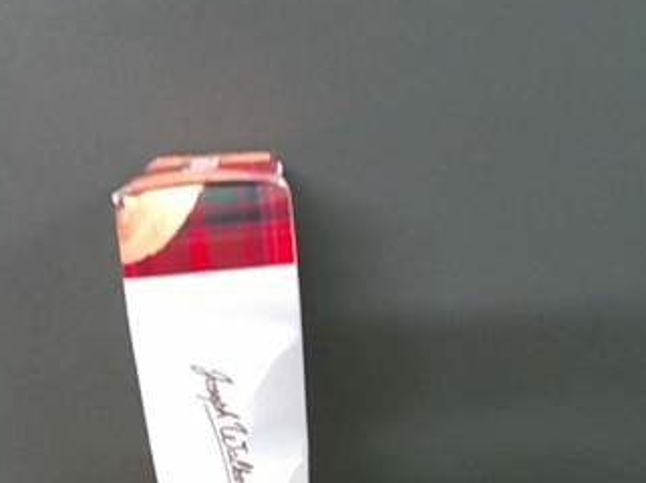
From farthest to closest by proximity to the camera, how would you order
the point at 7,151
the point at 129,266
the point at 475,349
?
the point at 475,349, the point at 7,151, the point at 129,266

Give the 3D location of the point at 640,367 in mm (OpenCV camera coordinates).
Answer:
(104, 42, 274)

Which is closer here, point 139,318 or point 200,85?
point 139,318

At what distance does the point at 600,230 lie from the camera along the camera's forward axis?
26.4 centimetres

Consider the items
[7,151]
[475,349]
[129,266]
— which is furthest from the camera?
[475,349]

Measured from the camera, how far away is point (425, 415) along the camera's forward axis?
271 millimetres

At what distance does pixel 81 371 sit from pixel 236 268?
0.123 metres

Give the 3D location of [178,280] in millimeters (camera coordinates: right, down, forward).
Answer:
(-30, 8, 158)

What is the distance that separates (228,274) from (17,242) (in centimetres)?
12.1

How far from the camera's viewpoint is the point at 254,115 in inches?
9.69

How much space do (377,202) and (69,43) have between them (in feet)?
0.359

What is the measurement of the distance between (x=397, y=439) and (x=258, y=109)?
4.76 inches

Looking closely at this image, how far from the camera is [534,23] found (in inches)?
9.78

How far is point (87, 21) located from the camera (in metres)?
0.237

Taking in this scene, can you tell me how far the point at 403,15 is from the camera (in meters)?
0.245

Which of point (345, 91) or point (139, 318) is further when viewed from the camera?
point (345, 91)

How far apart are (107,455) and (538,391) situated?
0.149 m

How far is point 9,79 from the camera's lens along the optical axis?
238 mm

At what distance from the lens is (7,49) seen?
23.6cm

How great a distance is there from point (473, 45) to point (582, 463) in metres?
0.146

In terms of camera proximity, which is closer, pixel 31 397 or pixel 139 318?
pixel 139 318

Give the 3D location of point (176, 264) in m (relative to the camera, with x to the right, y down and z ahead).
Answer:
(-0.030, 0.005, 0.158)

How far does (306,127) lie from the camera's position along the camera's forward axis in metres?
0.249
